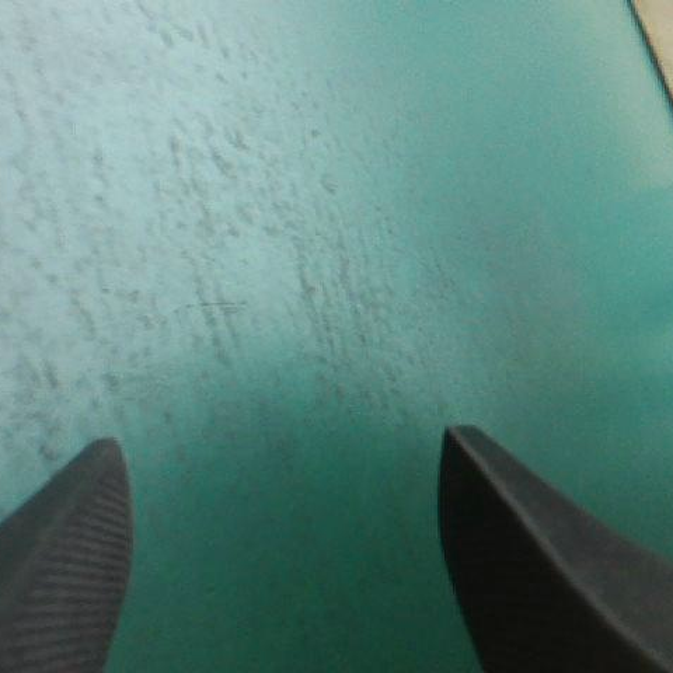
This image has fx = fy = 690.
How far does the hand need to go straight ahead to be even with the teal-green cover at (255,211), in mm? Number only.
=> 166
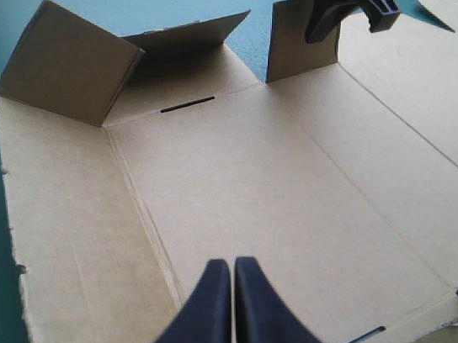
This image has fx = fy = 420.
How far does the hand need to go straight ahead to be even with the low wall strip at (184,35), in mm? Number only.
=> 373
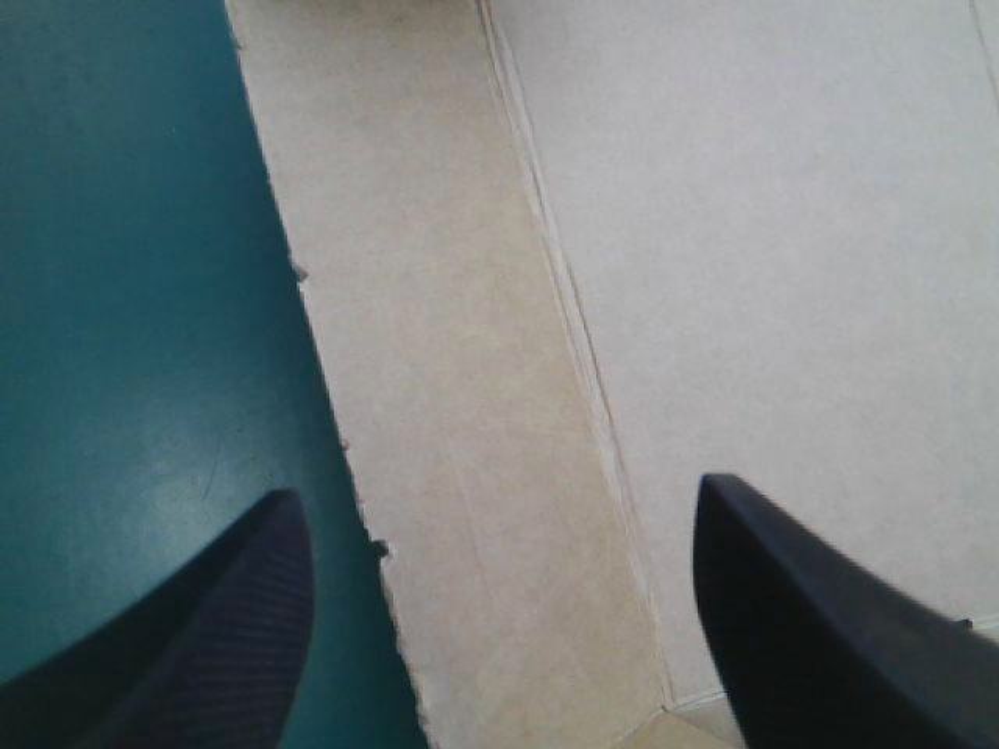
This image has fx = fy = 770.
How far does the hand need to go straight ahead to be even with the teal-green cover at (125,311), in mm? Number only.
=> 179
